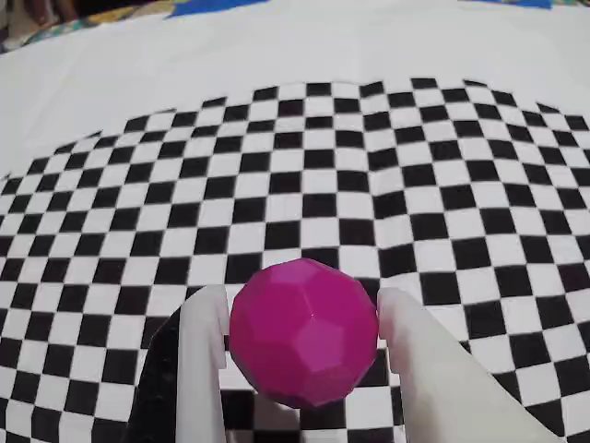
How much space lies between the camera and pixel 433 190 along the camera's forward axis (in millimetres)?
291

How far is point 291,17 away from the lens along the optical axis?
0.469 m

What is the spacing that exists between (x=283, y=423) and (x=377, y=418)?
0.041 metres

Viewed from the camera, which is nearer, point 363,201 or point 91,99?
point 363,201

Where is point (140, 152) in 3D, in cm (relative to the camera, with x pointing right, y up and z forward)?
(-13.5, 4.6, 33.2)

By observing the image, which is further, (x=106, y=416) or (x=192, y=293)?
(x=192, y=293)

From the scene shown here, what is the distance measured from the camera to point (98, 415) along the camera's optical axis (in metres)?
0.201

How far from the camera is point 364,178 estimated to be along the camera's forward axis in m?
0.305

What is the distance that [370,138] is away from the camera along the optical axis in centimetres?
33.3

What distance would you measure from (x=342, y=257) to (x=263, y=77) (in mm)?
193

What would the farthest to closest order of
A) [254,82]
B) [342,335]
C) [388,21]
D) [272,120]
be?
1. [388,21]
2. [254,82]
3. [272,120]
4. [342,335]

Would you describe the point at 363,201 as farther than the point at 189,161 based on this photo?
No

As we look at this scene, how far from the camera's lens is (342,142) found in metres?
0.328

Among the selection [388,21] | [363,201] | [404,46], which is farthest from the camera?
[388,21]

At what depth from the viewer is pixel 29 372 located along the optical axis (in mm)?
214

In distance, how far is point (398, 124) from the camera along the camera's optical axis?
0.339 metres

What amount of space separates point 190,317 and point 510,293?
7.14 inches

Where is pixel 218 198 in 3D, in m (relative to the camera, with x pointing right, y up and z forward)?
(-0.068, 0.011, 0.297)

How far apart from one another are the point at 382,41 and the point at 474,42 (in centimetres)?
8.6

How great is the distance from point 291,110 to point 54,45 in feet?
1.205

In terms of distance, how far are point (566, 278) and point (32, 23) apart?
1316mm

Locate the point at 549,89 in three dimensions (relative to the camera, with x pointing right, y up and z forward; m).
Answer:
(0.181, 0.106, 0.372)

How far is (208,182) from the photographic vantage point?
1.008ft
